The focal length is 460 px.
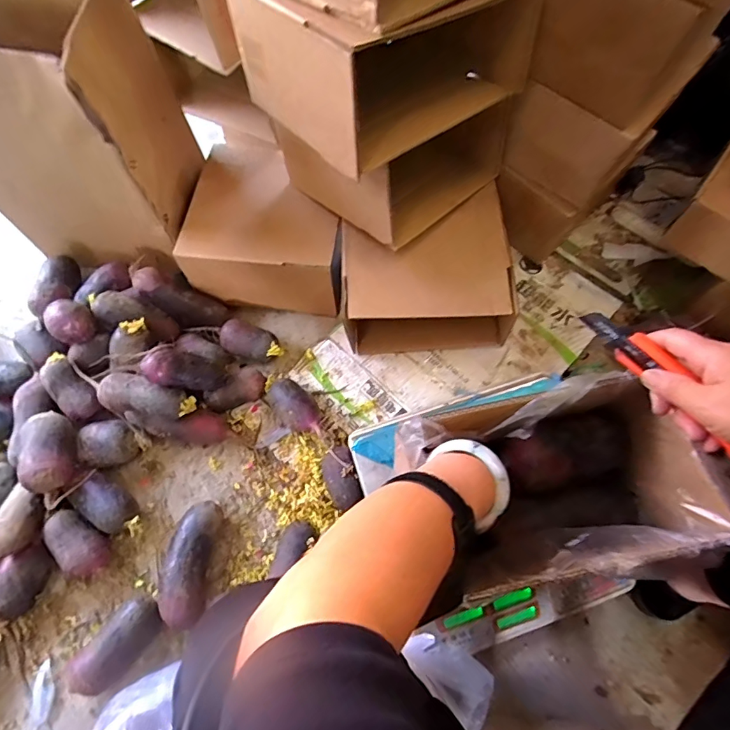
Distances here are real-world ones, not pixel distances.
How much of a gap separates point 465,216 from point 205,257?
42.0cm

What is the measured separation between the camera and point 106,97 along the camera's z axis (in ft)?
1.88

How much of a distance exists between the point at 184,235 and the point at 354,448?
0.43 m

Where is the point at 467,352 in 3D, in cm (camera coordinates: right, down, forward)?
(18.0, -2.2, 80.5)

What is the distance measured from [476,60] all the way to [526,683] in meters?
0.85

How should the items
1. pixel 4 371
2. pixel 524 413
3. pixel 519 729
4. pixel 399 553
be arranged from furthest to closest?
1. pixel 4 371
2. pixel 519 729
3. pixel 524 413
4. pixel 399 553

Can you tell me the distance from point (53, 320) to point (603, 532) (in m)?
0.79

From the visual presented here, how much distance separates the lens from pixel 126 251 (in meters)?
0.81

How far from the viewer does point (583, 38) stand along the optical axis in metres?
0.64

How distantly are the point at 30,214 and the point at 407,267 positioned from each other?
2.102ft

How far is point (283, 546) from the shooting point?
0.66m

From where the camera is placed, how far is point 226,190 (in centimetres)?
78.6

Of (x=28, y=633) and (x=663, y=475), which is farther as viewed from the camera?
(x=28, y=633)

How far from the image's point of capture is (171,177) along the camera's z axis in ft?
2.45

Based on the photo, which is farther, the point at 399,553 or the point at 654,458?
the point at 654,458

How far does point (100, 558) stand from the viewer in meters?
0.66

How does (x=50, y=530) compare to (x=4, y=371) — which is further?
(x=4, y=371)

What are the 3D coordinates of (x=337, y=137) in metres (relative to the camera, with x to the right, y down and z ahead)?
(-0.031, -0.256, 0.518)

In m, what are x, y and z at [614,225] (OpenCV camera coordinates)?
(0.481, -0.268, 0.886)

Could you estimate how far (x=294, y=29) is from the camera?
1.551 feet

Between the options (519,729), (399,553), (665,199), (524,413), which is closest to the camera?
(399,553)

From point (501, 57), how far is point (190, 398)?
2.149 ft

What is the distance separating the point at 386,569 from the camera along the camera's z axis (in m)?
0.22
